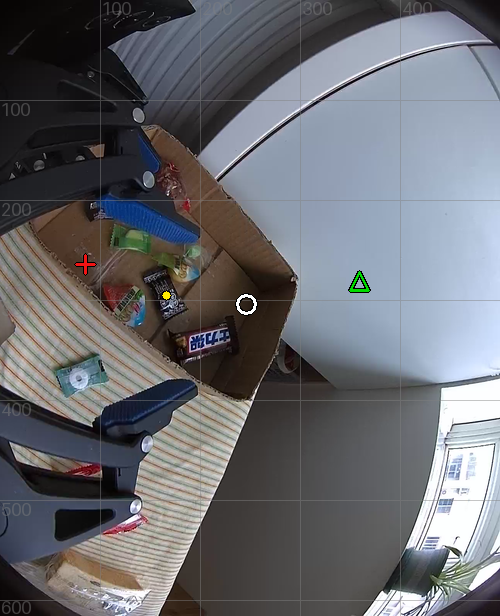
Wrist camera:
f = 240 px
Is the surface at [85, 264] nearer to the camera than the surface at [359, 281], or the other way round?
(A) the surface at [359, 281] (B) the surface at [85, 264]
B

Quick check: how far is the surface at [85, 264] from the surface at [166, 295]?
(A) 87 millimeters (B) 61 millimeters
A

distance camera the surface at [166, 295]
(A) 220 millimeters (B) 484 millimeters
A

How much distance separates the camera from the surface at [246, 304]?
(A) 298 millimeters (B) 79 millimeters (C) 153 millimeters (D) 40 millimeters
A

